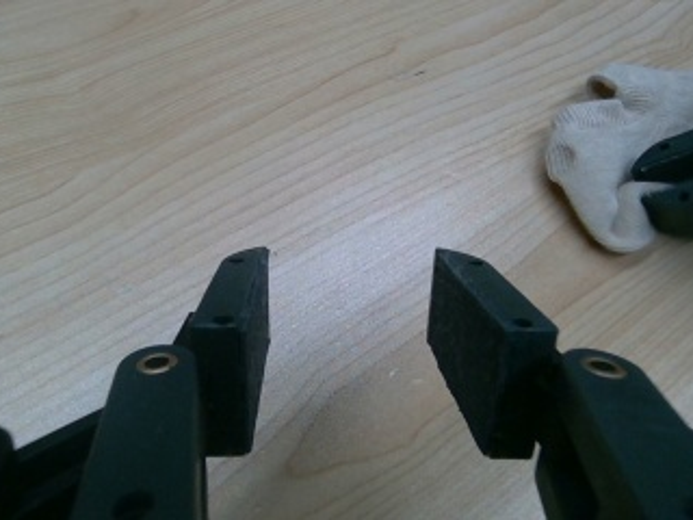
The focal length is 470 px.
(1) How far back from the lens is the spot at (442, 115)?
Solution: 0.206 metres.
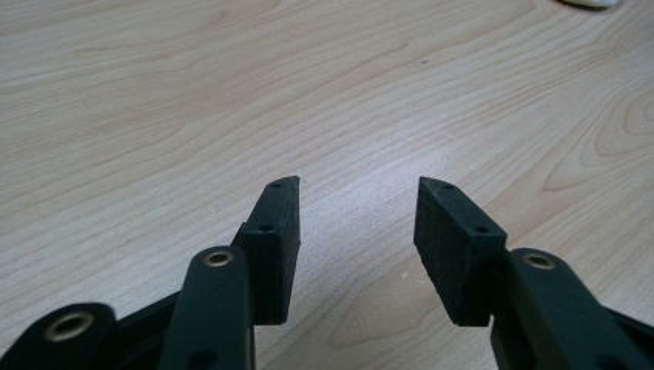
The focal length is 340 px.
(2) How far back from the lens is the spot at (335, 319)?
Solution: 0.128 metres.
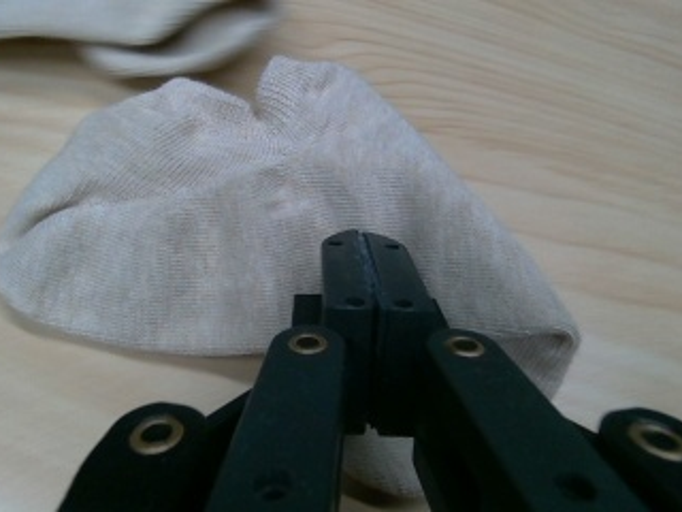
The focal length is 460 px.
(3) How far back from the lens is the spot at (651, 92)?
Solution: 0.171 metres.
